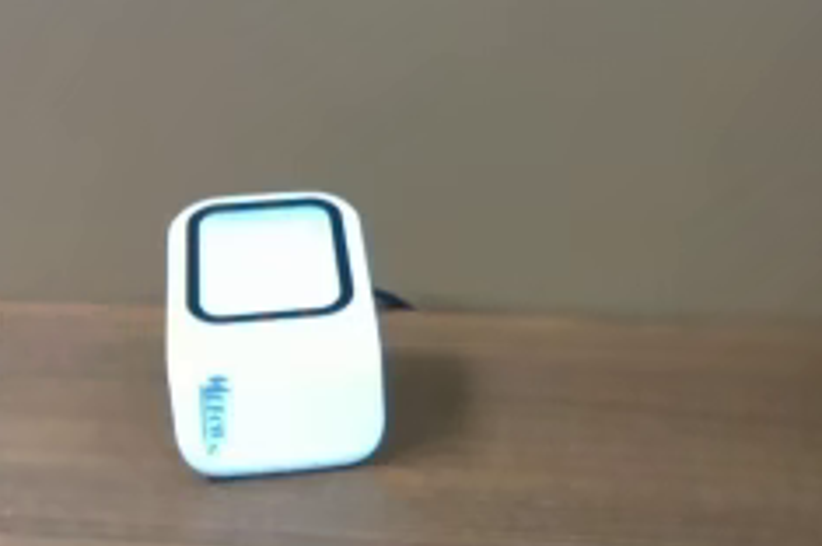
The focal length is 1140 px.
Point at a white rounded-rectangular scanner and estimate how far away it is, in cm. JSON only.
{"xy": [267, 316], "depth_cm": 48.7}
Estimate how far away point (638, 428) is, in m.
0.52
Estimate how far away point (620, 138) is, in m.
0.59
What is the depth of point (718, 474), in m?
0.48
